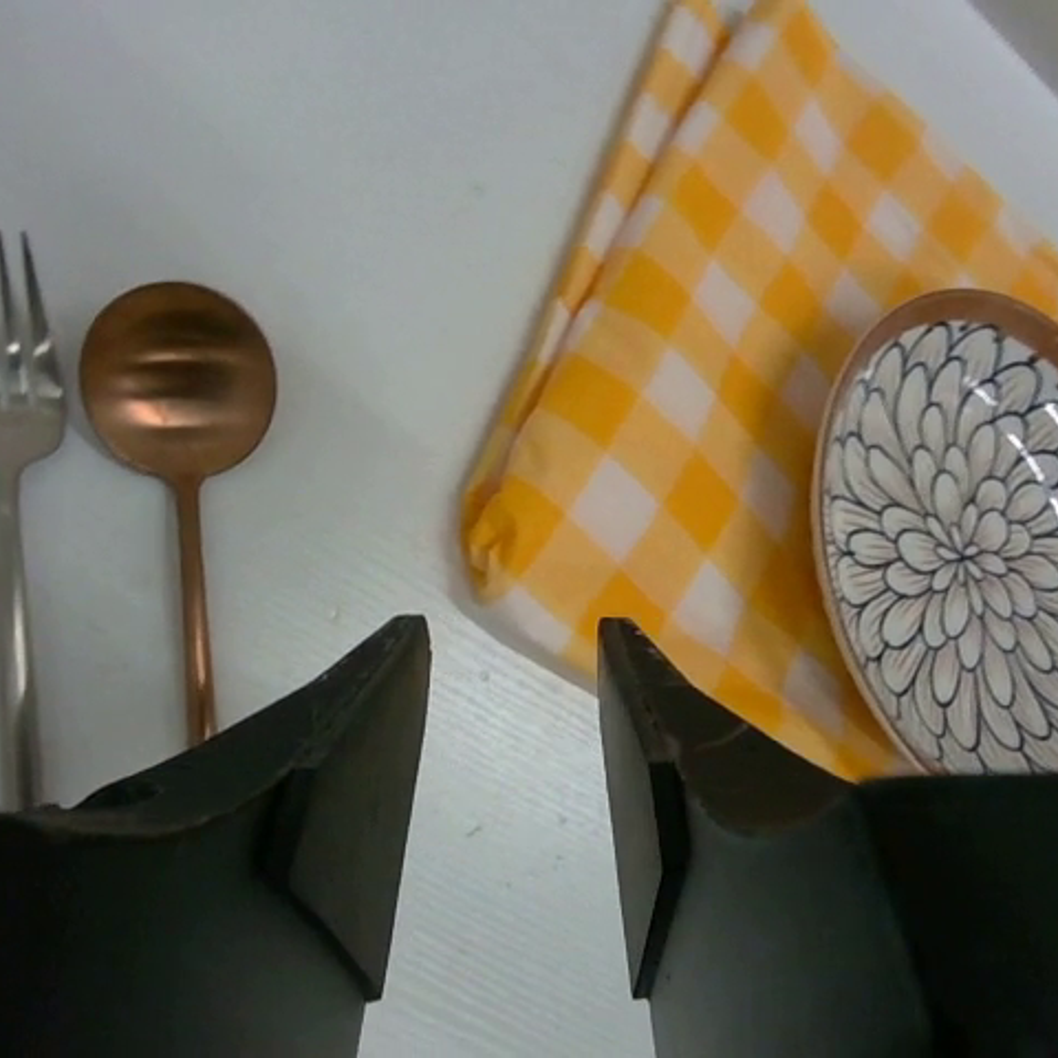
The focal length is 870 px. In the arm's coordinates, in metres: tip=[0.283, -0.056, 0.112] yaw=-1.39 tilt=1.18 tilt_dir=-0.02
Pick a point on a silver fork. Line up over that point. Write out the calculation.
Silver fork: at (3, 384)
Where the gripper would land: (373, 685)
Error right in the image ≈ -0.099 m
Error up in the image ≈ 0.071 m
Image right, in the arm's axes = (cos(yaw), sin(yaw)) = (cos(-1.39), sin(-1.39)) = (0.180, -0.984)
Image up, in the arm's axes = (-sin(yaw), cos(yaw)) = (0.984, 0.180)
Move = error right * image right + error up * image up = -0.099 * (0.180, -0.984) + 0.071 * (0.984, 0.180) = (0.052, 0.110) m
New position = tip + move = (0.283, -0.056) + (0.052, 0.110) = (0.335, 0.054) m
Distance to move = sqrt(0.052^2 + 0.110^2) = 0.122 m
Lined up already (within 0.02 m)? 0.122 >= 0.02, so no
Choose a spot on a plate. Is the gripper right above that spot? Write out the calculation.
Plate: at (997, 538)
Where the gripper would land: (373, 685)
Error right in the image ≈ 0.254 m
Error up in the image ≈ 0.067 m
Image right, in the arm's axes = (cos(yaw), sin(yaw)) = (cos(-1.39), sin(-1.39)) = (0.180, -0.984)
Image up, in the arm's axes = (-sin(yaw), cos(yaw)) = (0.984, 0.180)
Move = error right * image right + error up * image up = 0.254 * (0.180, -0.984) + 0.067 * (0.984, 0.180) = (0.112, -0.238) m
New position = tip + move = (0.283, -0.056) + (0.112, -0.238) = (0.395, -0.294) m
Distance to move = sqrt(0.112^2 + (-0.238)^2) = 0.263 m
Lined up (within 0.02 m)? 0.263 >= 0.02, so no
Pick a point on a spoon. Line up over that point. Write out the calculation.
Spoon: at (179, 362)
Where the gripper would land: (373, 685)
Error right in the image ≈ -0.059 m
Error up in the image ≈ 0.076 m
Image right, in the arm's axes = (cos(yaw), sin(yaw)) = (cos(-1.39), sin(-1.39)) = (0.180, -0.984)
Image up, in the arm's axes = (-sin(yaw), cos(yaw)) = (0.984, 0.180)
Move = error right * image right + error up * image up = -0.059 * (0.180, -0.984) + 0.076 * (0.984, 0.180) = (0.064, 0.072) m
New position = tip + move = (0.283, -0.056) + (0.064, 0.072) = (0.347, 0.016) m
Distance to move = sqrt(0.064^2 + 0.072^2) = 0.096 m
Lined up already (within 0.02 m)? 0.096 >= 0.02, so no
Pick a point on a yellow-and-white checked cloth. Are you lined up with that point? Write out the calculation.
Yellow-and-white checked cloth: at (776, 203)
Where the gripper would land: (373, 685)
Error right in the image ≈ 0.143 m
Error up in the image ≈ 0.187 m
Image right, in the arm's axes = (cos(yaw), sin(yaw)) = (cos(-1.39), sin(-1.39)) = (0.180, -0.984)
Image up, in the arm's axes = (-sin(yaw), cos(yaw)) = (0.984, 0.180)
Move = error right * image right + error up * image up = 0.143 * (0.180, -0.984) + 0.187 * (0.984, 0.180) = (0.210, -0.107) m
New position = tip + move = (0.283, -0.056) + (0.210, -0.107) = (0.493, -0.163) m
Distance to move = sqrt(0.210^2 + (-0.107)^2) = 0.236 m
Lined up (within 0.02 m)? 0.236 >= 0.02, so no
